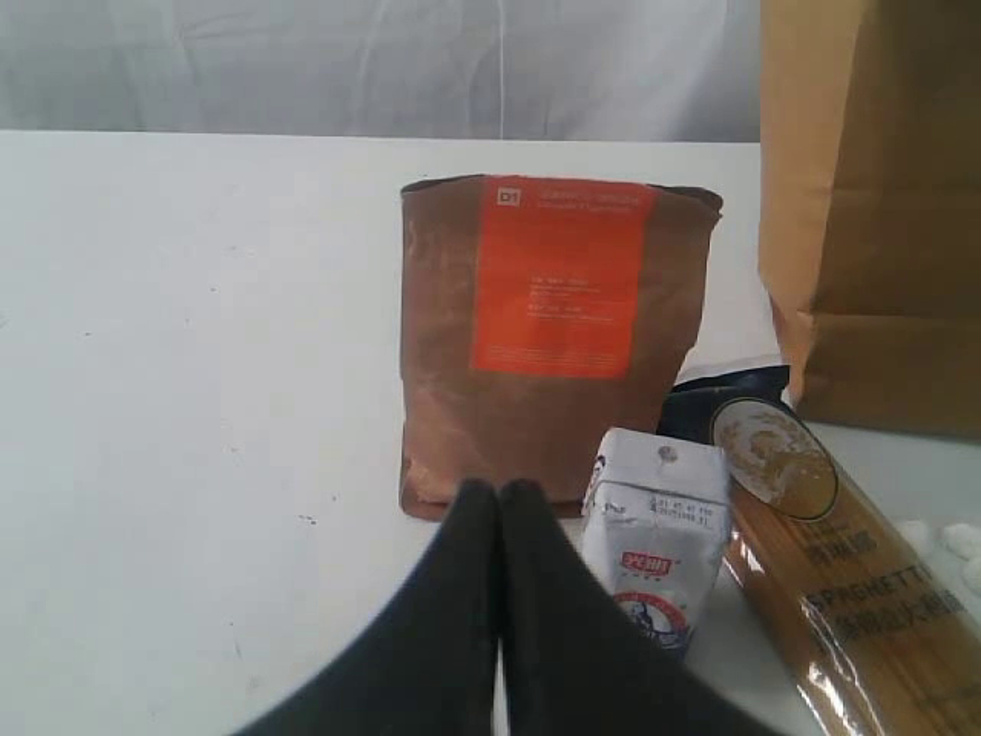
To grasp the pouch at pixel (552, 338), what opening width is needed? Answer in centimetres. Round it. 12cm
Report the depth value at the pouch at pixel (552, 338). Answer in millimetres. 308mm
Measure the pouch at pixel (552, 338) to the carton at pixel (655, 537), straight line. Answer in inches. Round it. 4in
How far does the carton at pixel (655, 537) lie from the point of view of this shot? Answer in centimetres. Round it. 25cm
